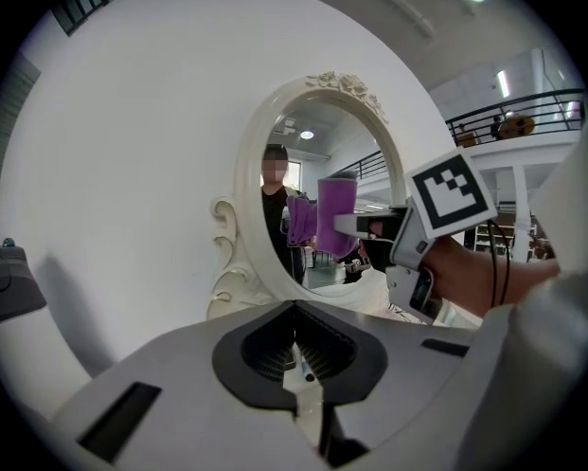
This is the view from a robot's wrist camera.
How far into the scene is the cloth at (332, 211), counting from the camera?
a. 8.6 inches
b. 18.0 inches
a
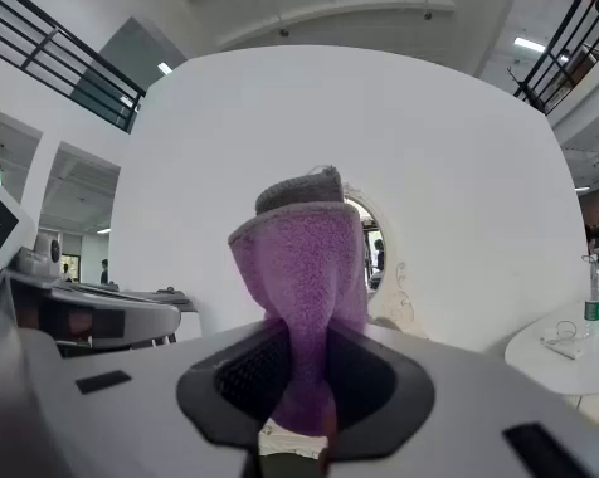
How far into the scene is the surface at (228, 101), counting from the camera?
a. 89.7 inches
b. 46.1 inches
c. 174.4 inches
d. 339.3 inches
b
